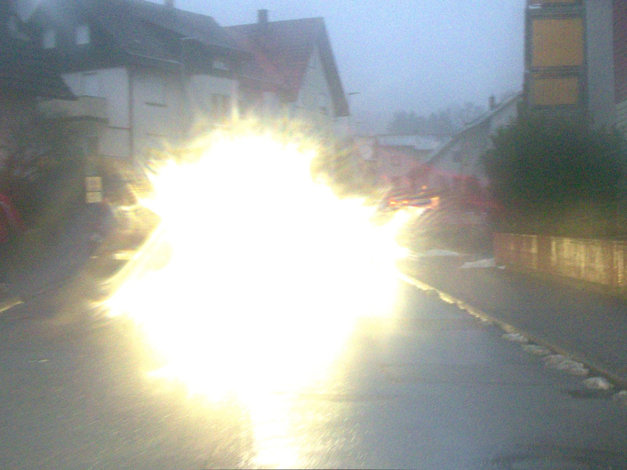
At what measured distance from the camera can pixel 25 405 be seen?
398 inches

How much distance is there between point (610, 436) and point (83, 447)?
3.54 m

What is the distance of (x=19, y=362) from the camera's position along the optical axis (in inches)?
496

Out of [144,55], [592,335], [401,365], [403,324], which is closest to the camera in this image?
[401,365]

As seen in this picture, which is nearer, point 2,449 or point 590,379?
point 2,449

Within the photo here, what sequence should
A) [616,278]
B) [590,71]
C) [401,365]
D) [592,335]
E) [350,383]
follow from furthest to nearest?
[590,71]
[616,278]
[592,335]
[401,365]
[350,383]

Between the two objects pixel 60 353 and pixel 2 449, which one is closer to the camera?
pixel 2 449

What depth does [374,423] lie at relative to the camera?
31.0ft

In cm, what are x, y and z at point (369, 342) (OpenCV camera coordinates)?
(62, 119, 1490)

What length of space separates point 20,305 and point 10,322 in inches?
97.2

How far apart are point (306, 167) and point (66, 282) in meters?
52.0

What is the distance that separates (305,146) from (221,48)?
12.2 metres

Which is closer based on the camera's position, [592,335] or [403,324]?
[592,335]

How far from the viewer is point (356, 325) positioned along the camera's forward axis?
1689cm

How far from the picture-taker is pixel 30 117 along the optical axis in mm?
34120

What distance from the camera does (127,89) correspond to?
62654mm

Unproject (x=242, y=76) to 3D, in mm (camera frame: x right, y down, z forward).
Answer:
(-3512, -7830, 66603)

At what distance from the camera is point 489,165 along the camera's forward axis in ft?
93.2

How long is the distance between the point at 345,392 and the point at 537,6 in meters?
27.6

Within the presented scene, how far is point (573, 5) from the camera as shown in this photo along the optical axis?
120 feet

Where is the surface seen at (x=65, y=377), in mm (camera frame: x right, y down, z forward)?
(-2112, 1208, 11402)

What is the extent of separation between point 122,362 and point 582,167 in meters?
12.9

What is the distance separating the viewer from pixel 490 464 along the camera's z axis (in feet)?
26.6
